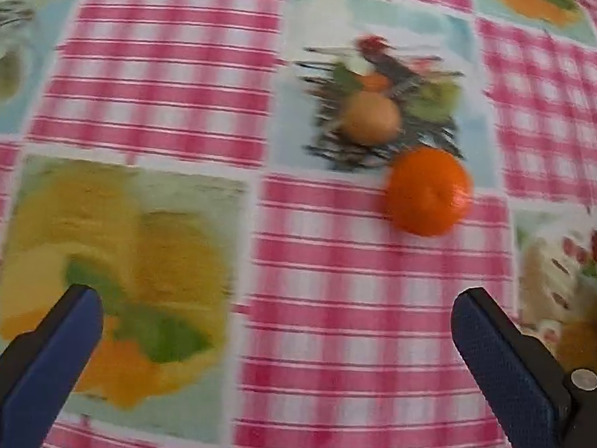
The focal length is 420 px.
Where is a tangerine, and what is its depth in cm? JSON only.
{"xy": [428, 196], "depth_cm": 15.8}
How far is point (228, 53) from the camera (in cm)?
21.6
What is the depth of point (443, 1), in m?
0.24
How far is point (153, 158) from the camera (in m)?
0.19
